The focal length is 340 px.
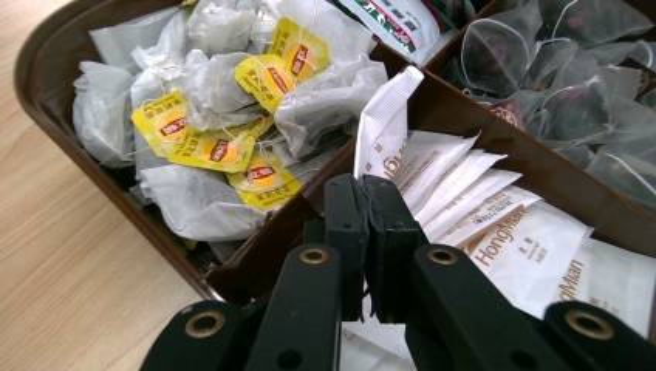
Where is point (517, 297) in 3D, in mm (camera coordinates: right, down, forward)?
(69, 41, 121)

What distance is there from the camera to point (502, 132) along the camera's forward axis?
14.6 centimetres

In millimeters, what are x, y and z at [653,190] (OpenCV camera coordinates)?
(136, 2, 140)

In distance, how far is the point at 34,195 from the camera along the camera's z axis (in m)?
0.17

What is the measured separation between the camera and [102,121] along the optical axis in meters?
0.14

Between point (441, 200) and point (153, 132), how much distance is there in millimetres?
127

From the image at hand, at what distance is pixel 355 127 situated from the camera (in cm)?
15.7

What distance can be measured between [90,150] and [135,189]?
0.073 feet

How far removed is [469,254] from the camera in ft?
0.43

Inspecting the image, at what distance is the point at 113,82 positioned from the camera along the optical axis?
0.504 ft

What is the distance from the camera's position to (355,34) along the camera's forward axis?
15.4 centimetres

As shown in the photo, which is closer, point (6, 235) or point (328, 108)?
point (328, 108)

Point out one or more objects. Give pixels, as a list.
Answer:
- white sachet (384, 129)

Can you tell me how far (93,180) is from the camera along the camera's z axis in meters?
0.11

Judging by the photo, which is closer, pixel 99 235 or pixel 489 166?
pixel 489 166

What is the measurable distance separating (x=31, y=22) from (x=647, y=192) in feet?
1.16

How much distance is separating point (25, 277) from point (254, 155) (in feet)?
0.39

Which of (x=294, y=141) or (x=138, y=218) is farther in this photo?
(x=294, y=141)
